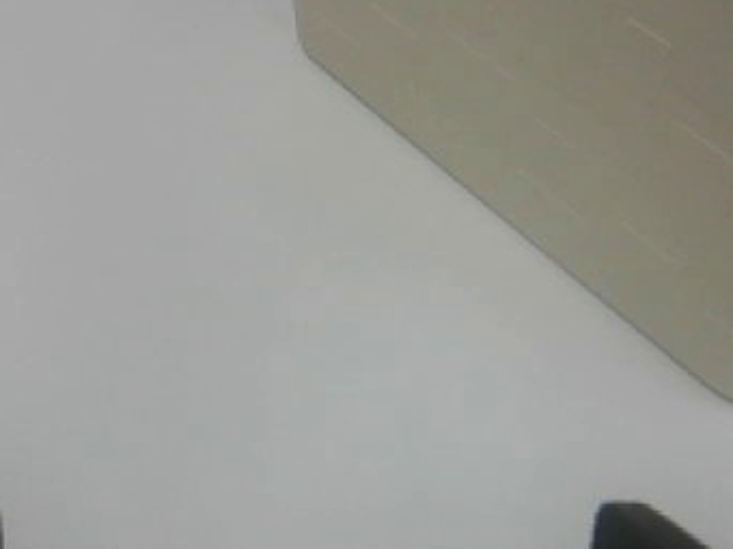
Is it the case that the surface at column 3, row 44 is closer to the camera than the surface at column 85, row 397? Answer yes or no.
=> no
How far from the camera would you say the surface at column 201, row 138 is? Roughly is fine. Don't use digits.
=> fifty-two centimetres
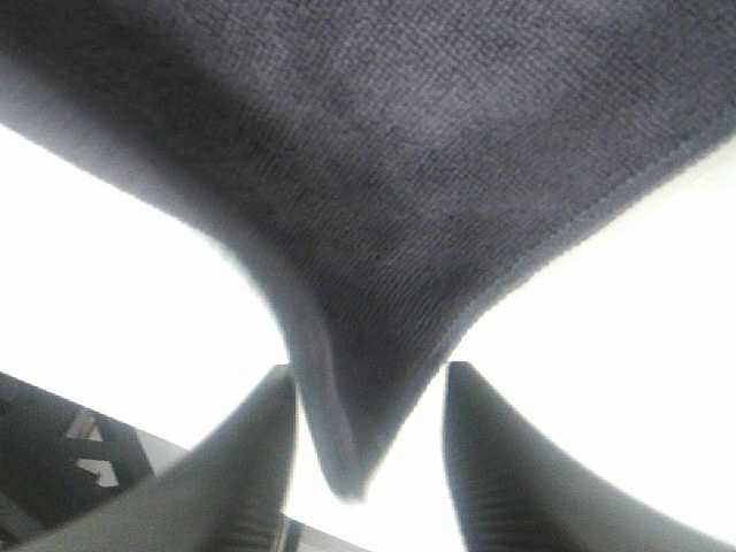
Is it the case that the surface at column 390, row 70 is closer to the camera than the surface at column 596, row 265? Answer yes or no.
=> yes
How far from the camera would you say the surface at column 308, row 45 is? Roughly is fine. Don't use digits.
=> twelve centimetres
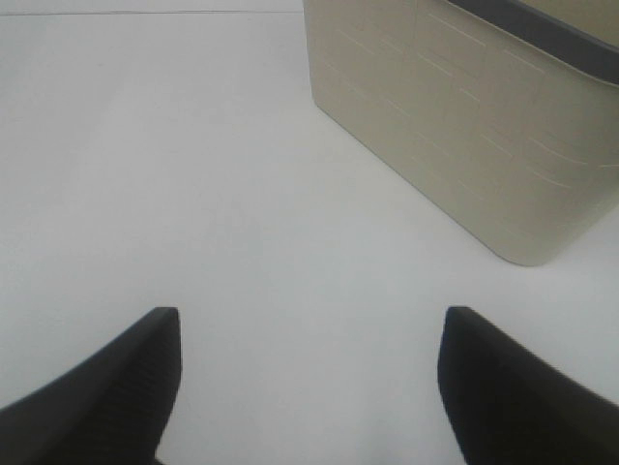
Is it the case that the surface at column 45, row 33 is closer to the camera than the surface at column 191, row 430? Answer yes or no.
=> no
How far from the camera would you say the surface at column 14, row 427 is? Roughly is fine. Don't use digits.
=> seven centimetres
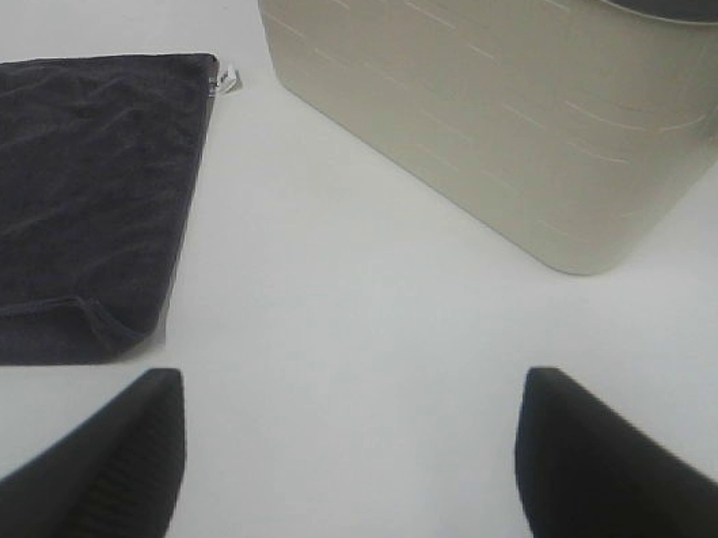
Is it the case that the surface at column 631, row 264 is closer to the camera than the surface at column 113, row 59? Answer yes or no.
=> yes
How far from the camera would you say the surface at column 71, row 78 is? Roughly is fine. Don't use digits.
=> fifty-six centimetres
